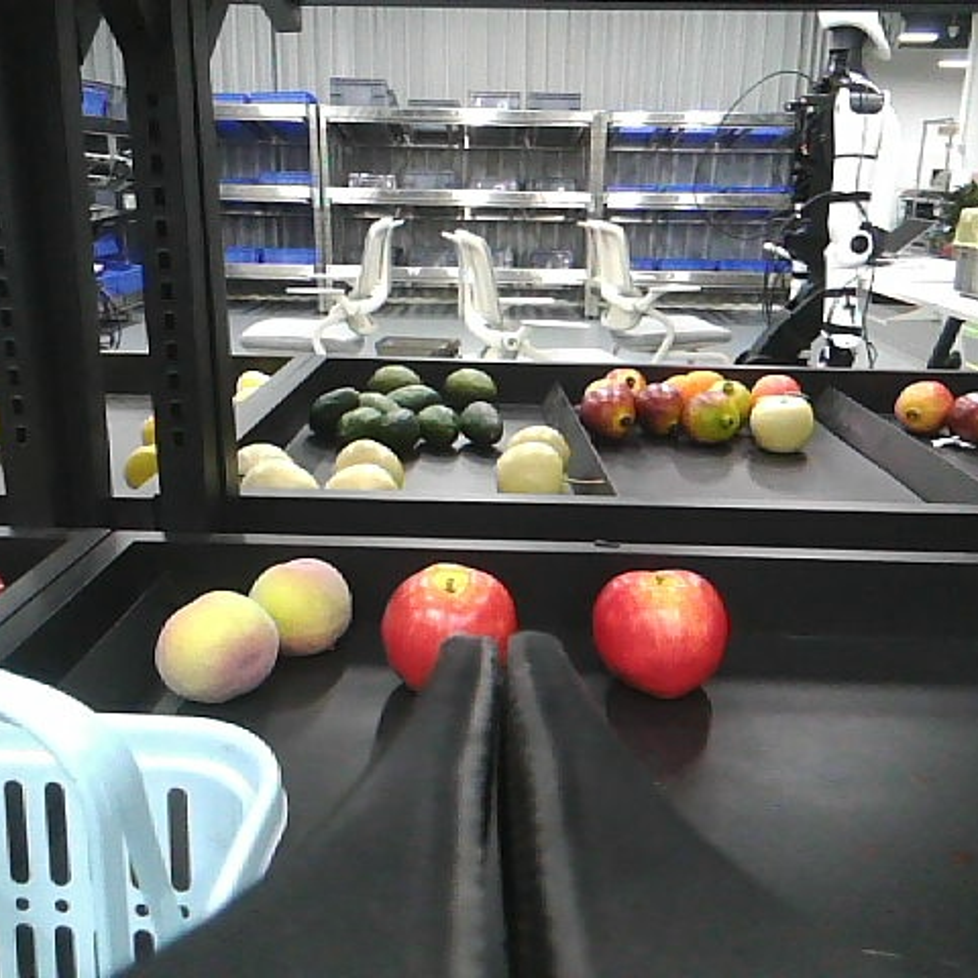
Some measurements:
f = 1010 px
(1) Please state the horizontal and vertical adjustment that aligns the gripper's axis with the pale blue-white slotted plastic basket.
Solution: Left 19.1 centimeters, then down 20.2 centimeters.
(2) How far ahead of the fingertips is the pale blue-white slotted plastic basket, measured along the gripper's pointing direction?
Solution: Approximately 22.7 centimeters.
